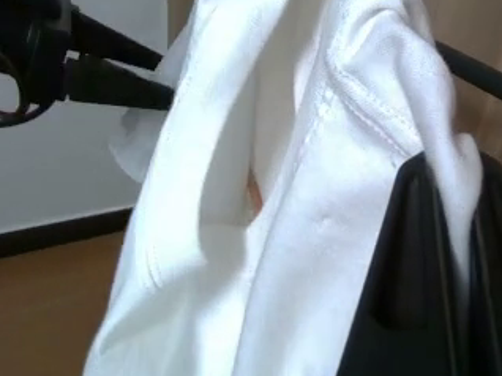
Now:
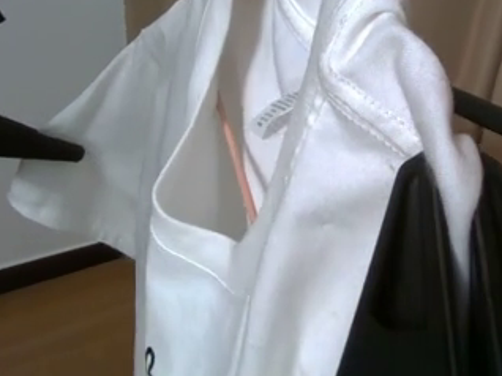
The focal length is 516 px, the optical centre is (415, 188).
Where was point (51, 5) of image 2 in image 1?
out of view
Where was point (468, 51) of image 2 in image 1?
out of view
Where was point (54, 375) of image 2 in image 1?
[86, 336]
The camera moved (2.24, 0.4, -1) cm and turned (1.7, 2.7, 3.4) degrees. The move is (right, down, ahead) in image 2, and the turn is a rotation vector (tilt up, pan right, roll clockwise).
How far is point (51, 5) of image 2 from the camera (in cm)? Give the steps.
Same point in image 1: out of view, so can't triangulate
Estimated depth ≈ 131.5 cm
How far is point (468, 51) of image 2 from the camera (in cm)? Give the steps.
Same point in image 1: out of view, so can't triangulate
Estimated depth ≈ 78.7 cm
